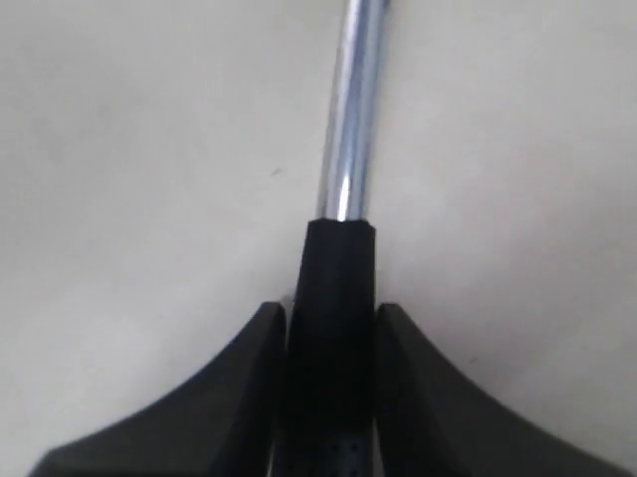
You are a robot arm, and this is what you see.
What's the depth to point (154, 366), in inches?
Roughly 4.8 inches from the viewpoint.
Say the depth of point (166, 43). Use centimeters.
That's 13.3 centimeters.
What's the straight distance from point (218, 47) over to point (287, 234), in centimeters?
Looks like 5.4 centimeters.
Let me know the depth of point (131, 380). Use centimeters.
The depth is 12.2 centimeters.
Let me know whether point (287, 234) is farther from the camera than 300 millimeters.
no
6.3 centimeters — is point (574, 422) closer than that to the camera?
no
